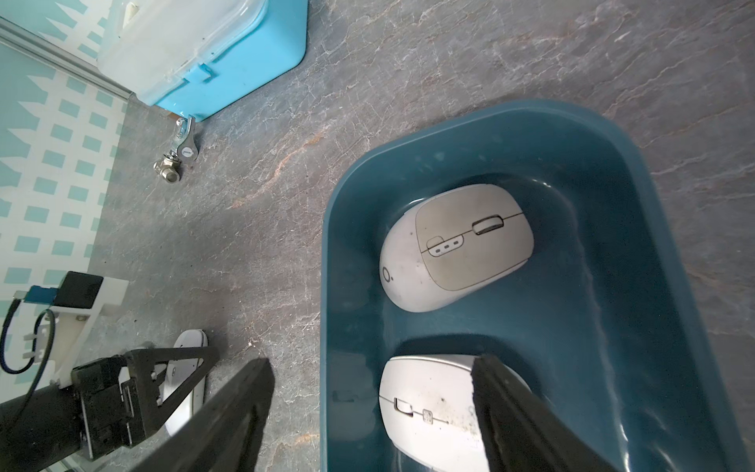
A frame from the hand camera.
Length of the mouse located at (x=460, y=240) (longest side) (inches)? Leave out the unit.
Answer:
4.0
